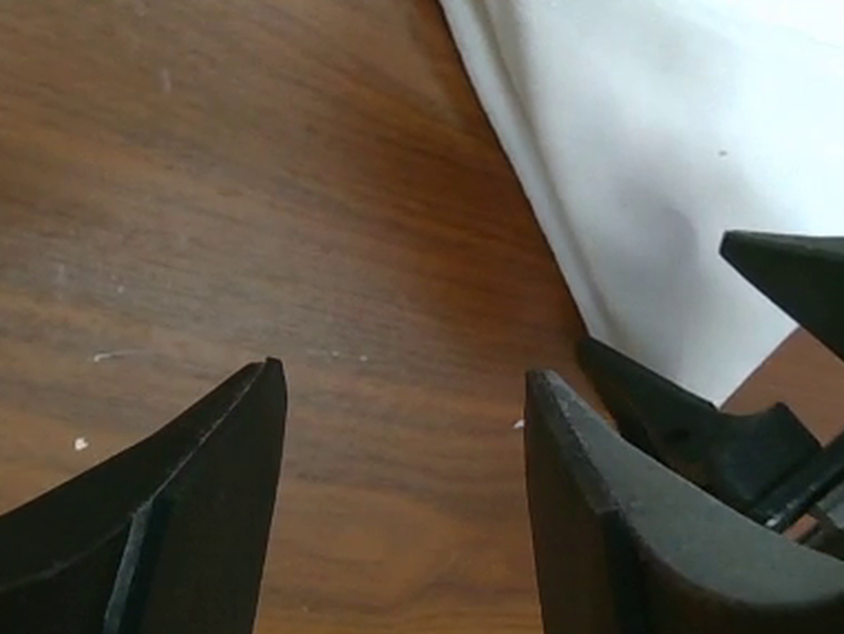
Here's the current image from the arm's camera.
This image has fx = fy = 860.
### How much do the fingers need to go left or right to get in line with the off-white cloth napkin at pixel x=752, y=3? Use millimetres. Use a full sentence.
In the left-right direction, the off-white cloth napkin at pixel x=752, y=3 is displaced from the claw by 118 mm right.

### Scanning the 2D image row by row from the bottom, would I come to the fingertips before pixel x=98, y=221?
Yes.

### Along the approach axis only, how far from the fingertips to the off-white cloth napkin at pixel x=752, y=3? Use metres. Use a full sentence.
Ignoring sideways offset, the off-white cloth napkin at pixel x=752, y=3 is ahead of the fingertips along the tool axis by 0.187 m.

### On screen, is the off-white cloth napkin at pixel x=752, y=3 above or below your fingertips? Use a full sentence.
The off-white cloth napkin at pixel x=752, y=3 appears above the fingertips in the camera image.

